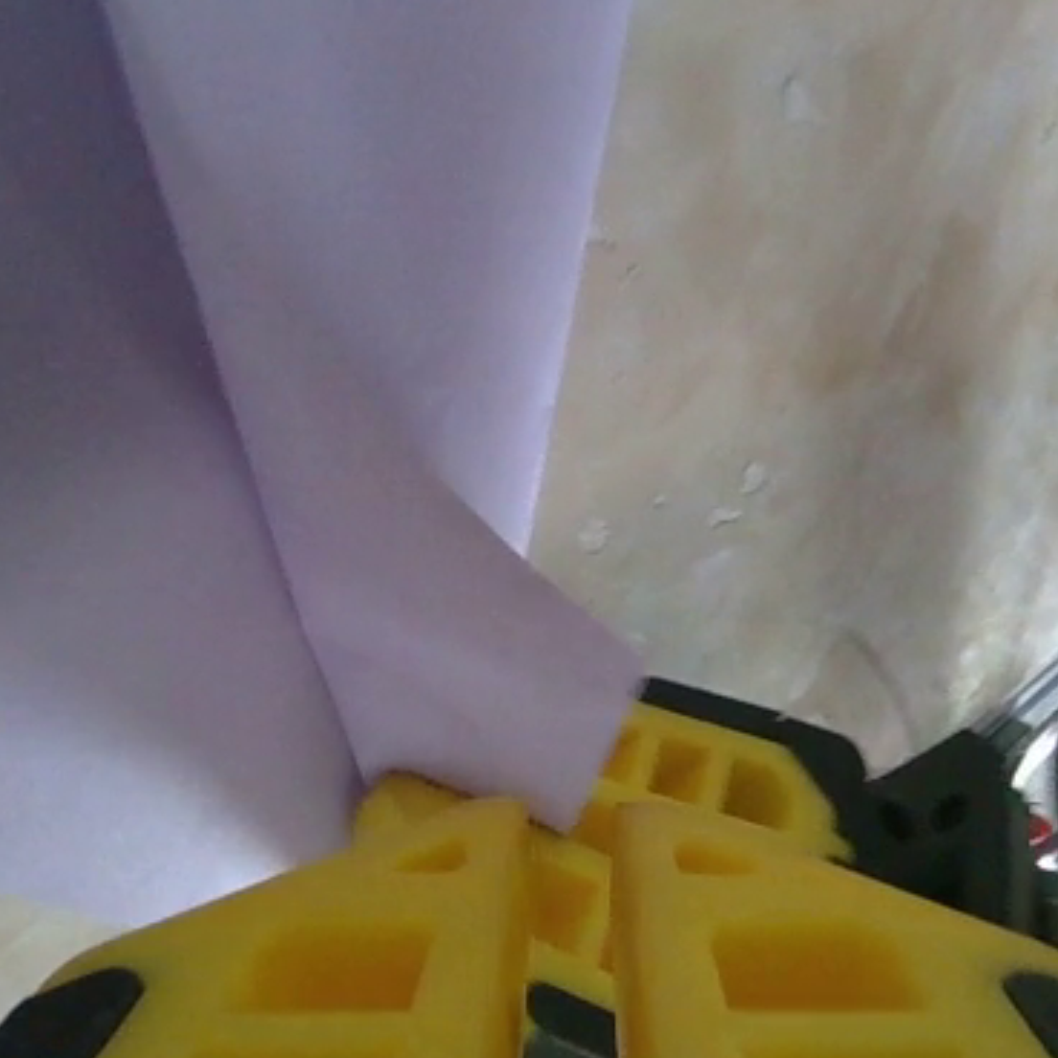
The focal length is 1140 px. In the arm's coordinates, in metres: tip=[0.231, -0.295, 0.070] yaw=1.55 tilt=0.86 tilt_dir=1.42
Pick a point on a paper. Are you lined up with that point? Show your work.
Paper: pixel (47, 685)
Going straight down, the gripper lands at: (179, 568)
Error right in the picture ≈ -0.017 m
Error up in the picture ≈ -0.006 m
Picture right, in the arm's axes = (cos(yaw), sin(yaw)) = (cos(1.55), sin(1.55)) = (0.021, 1.000)
Picture up, in the arm's axes = (-sin(yaw), cos(yaw)) = (-1.000, 0.021)
Move = error right × picture right + error up × picture up = -0.017 × (0.021, 1.000) + (-0.006) × (-1.000, 0.021) = (0.006, -0.017) m
Goal = tip + move = (0.231, -0.295) + (0.006, -0.017) = (0.237, -0.312) m
Distance to move = √(0.006² + (-0.017)²) = 0.018 m
Lined up (within 0.02 m)? 0.018 < 0.02, so yes
